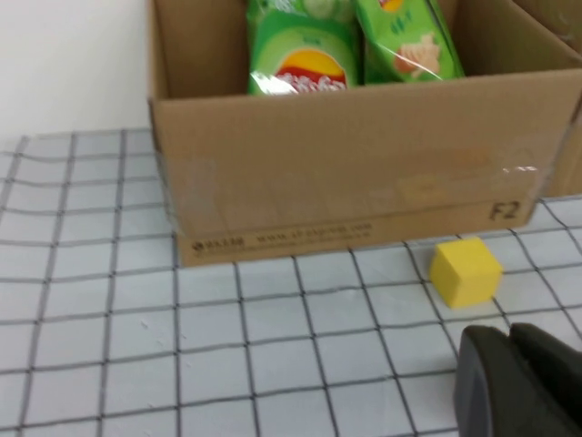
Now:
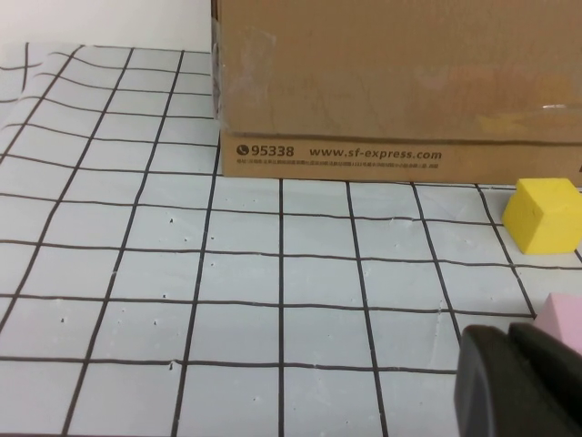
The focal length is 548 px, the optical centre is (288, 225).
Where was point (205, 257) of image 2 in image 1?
[181, 358]
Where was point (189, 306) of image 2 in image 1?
[174, 412]
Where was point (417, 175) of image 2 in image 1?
[354, 242]
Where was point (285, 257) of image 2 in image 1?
[250, 345]
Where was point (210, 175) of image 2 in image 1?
[171, 269]
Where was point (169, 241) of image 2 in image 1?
[145, 347]
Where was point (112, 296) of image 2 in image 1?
[105, 414]
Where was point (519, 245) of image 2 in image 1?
[445, 300]
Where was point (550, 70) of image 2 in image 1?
[452, 154]
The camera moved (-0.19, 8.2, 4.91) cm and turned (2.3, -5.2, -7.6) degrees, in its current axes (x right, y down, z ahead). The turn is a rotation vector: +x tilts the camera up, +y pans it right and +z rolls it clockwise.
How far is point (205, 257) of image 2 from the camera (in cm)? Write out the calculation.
Match in image 1: (181, 358)
Lens distortion: small
With the camera's turn undone = (181, 358) rotated by (-2.3, 5.2, 7.6) degrees = (213, 367)
Disparity in y = 367 - 257 = 110 px
Pixels from centre = 367 - 225 = 142 px
Depth = (focal length * move down - pixels from centre * move ahead) / disparity = (548 * 8.2 - 142 * 4.91) / 110 = (4493.6 - 697.22) / 110 = 3796.38 / 110 = 34.5 cm
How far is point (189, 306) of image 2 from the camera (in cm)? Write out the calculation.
Match in image 1: (174, 412)
Lens distortion: small
With the camera's turn undone = (174, 412) rotated by (-2.3, 5.2, 7.6) degrees = (199, 420)
Disparity in y = 420 - 306 = 114 px
Pixels from centre = 420 - 225 = 195 px
Depth = (focal length * move down - pixels from centre * move ahead) / disparity = (548 * 8.2 - 195 * 4.91) / 114 = (4493.6 - 957.45) / 114 = 3536.15 / 114 = 31.0 cm
